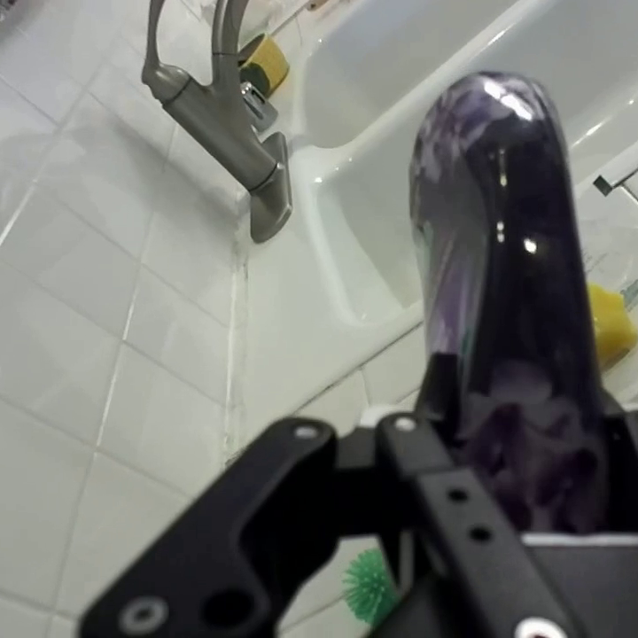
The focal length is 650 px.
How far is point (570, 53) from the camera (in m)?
0.770
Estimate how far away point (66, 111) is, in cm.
66.0
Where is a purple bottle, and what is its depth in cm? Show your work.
Position in the image: (490, 175)
Edge pixels: (426, 317), (586, 295)
Span in the image = sqrt((586 - 426)^2 + (317 - 295)^2) = 162 px
Real span: about 4.1 cm
Distance = focal length * real span / span in the image = 650 * 4.1 / 162 = 16.5 cm
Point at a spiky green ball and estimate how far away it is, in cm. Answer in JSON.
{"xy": [371, 595], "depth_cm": 32.4}
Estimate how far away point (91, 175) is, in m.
0.633
